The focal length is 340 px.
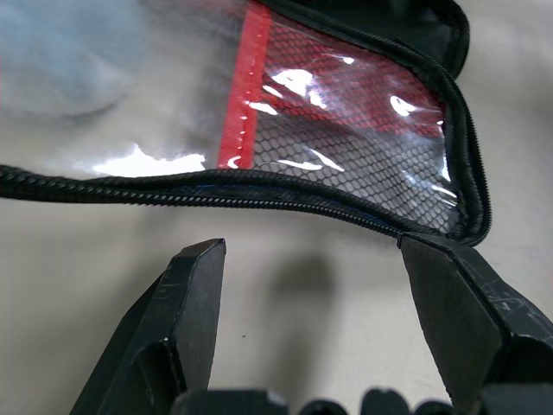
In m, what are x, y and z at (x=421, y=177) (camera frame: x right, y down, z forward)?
(0.063, -0.014, 0.149)

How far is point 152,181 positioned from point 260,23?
0.117m

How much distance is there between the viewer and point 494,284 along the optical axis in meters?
0.068

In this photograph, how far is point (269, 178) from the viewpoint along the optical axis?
0.105 m

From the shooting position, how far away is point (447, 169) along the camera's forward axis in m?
0.154

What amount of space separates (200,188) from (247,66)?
78 mm

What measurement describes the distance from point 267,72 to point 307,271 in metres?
0.086

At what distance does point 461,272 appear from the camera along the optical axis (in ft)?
0.238

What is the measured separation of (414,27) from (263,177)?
0.175 m

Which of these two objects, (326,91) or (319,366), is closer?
(319,366)

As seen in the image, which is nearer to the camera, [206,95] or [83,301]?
[83,301]

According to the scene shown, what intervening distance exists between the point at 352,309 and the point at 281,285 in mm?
28

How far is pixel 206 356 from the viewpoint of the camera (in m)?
0.079

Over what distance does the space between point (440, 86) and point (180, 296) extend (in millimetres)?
165

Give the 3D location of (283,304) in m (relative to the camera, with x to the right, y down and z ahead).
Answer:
(0.003, 0.035, 0.123)

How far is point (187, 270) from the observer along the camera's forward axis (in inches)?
3.02

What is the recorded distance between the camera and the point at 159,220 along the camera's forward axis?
13.0cm

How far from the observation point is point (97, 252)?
120 millimetres

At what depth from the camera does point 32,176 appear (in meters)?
0.064

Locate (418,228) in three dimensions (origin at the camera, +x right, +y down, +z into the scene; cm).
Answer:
(5.2, 0.7, 12.5)
